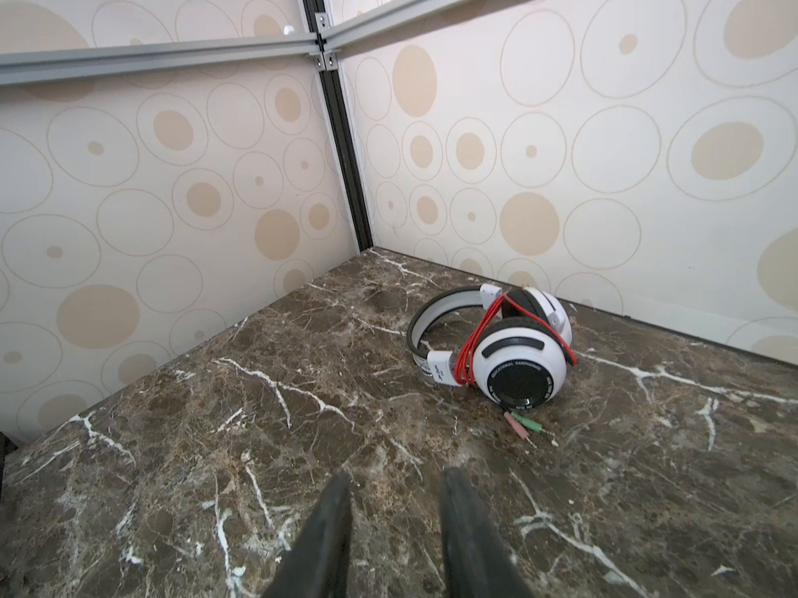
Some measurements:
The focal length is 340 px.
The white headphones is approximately 12.9 centimetres in width.
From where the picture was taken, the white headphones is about 33.9 centimetres away.
